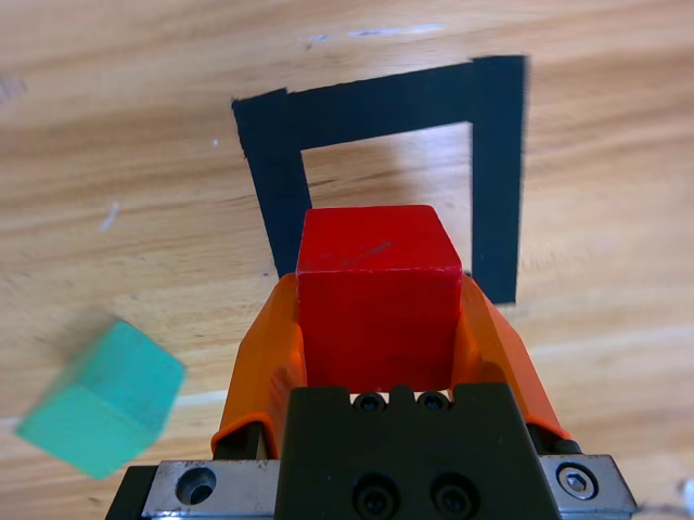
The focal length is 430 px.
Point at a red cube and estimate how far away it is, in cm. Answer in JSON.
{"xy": [380, 270], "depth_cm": 11.0}
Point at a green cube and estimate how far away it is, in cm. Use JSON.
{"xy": [104, 411], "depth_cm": 15.9}
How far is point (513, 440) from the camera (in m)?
0.073
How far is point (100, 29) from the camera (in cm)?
13.6
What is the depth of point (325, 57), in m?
0.142
